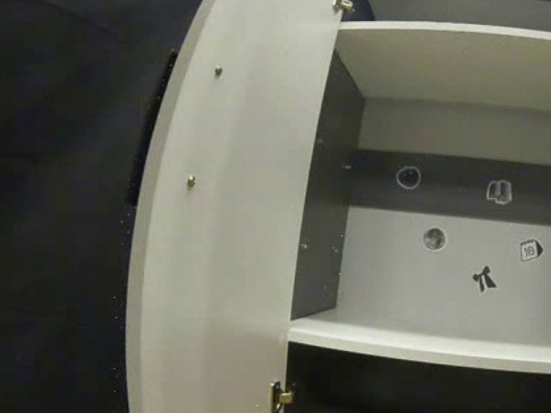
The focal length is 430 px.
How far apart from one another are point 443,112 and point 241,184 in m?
0.465

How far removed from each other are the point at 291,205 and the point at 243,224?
0.102m

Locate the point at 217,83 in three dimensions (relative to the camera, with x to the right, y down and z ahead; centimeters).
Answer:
(-4.9, -10.6, 31.8)

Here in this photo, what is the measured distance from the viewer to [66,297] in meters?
0.909

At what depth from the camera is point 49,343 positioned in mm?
853

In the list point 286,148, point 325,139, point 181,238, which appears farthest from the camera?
point 325,139

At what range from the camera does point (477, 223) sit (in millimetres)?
635

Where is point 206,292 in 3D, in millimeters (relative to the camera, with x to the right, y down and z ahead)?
(-56, 74, 330)

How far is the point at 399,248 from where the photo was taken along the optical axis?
2.253 feet

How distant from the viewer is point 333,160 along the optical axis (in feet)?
2.053

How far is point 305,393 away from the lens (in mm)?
600

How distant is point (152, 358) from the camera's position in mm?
268

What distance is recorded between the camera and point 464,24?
457 millimetres

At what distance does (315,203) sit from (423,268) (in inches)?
9.51

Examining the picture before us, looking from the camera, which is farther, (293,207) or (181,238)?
(293,207)

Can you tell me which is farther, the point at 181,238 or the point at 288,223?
the point at 288,223

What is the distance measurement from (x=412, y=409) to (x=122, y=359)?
77.6 centimetres
